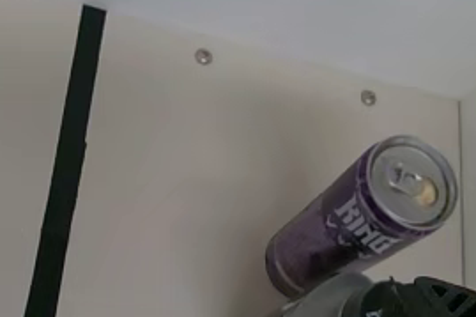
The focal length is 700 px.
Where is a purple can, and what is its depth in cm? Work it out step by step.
Position in the image: (397, 193)
Endpoints: (337, 179), (379, 259)
Span in pixels = √((379 − 337)² + (259 − 179)²) = 90 px
Real span ≈ 5.1 cm
Distance from the camera = focal length × real span / span in pixels = 700 × 5.1 / 90 = 39.7 cm
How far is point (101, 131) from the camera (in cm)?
49.9
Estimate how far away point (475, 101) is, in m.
0.571
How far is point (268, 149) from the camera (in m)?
0.529
